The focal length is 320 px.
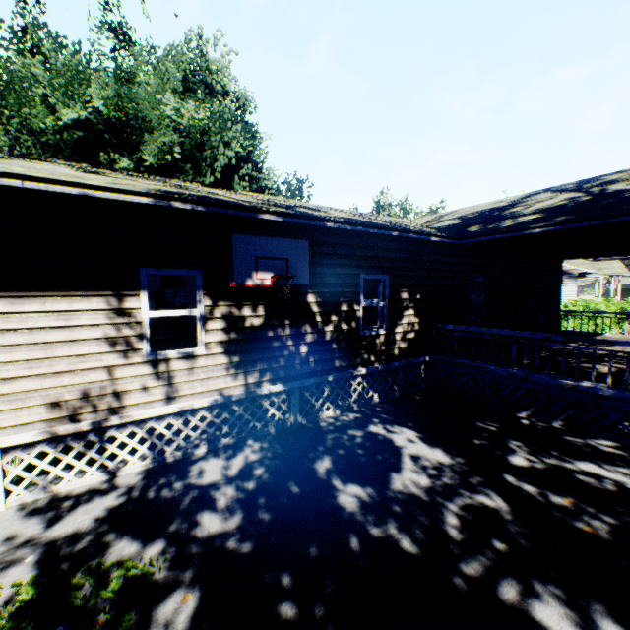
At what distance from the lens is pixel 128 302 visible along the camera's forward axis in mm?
5324

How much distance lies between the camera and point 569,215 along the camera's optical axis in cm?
679

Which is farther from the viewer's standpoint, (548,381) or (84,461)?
(548,381)

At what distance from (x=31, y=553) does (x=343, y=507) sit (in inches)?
154

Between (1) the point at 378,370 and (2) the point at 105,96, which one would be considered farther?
(2) the point at 105,96

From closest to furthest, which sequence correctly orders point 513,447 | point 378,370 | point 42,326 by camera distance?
point 42,326 → point 513,447 → point 378,370

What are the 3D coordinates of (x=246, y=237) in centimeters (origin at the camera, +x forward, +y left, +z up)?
(603, 131, 148)

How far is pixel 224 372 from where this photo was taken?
6.32 m

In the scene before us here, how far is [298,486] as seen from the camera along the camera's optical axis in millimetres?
5070

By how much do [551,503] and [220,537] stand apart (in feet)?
15.5

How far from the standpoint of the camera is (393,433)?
6914mm

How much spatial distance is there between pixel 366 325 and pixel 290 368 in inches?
228

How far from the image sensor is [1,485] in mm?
4570

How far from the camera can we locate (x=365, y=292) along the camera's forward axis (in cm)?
1223

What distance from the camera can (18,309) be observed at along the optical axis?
4.56 m

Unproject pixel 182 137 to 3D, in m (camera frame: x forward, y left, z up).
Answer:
(27.39, 11.51, 15.45)

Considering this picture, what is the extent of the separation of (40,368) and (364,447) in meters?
5.67

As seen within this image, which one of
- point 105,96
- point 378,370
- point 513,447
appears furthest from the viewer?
point 105,96

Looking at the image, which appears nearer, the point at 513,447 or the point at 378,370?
the point at 513,447

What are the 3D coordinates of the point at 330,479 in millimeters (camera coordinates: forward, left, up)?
(5246, -254, -2746)

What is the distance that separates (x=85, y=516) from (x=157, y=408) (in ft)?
5.67

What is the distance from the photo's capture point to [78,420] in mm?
5031

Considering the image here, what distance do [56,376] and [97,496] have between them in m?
1.97
